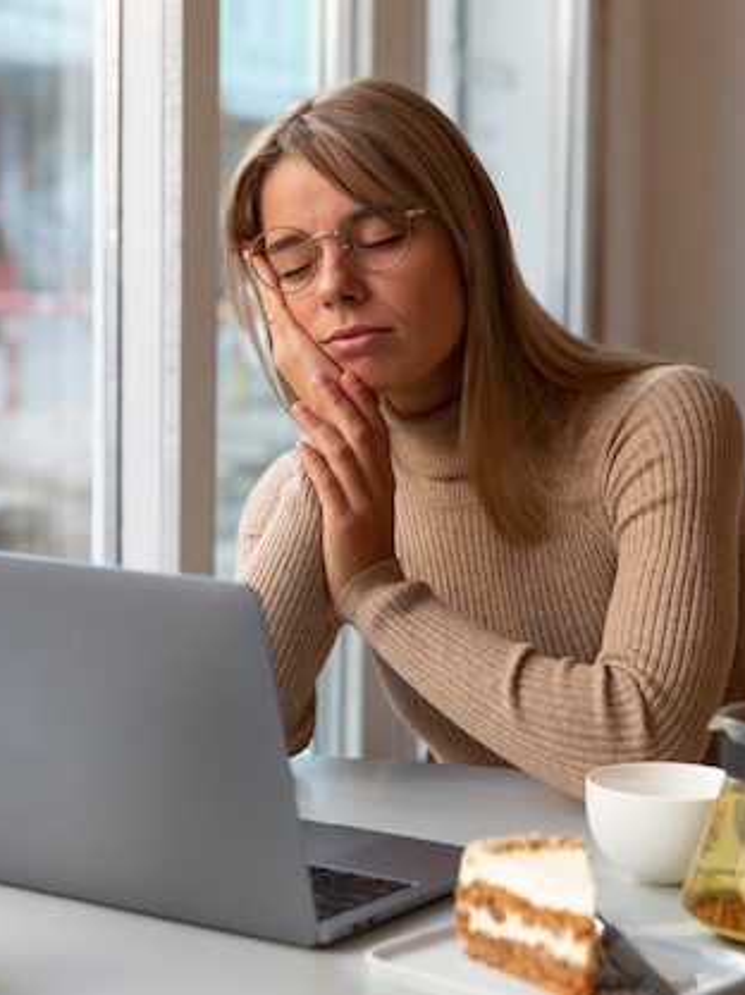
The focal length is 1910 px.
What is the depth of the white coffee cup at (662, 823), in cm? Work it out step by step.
Edge pixels: (584, 780), (723, 780)
Physical size ≈ 8.2 cm
Size in the image = 723 − 584 = 139 px
Distance = focal length × physical size ÷ size in the image = 1910 × 8.2 ÷ 139 = 112.7 cm
